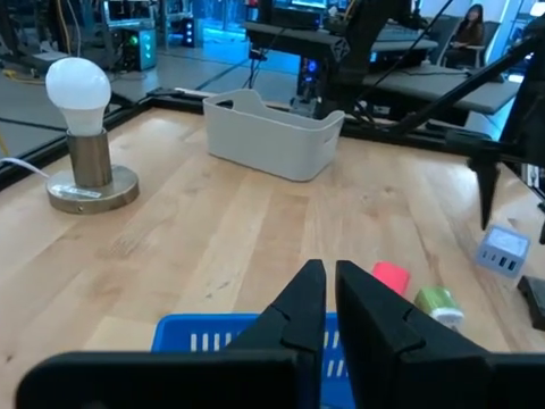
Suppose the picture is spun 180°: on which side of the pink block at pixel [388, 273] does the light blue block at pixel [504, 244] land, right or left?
left
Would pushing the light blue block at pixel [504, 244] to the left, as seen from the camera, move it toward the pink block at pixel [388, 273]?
yes
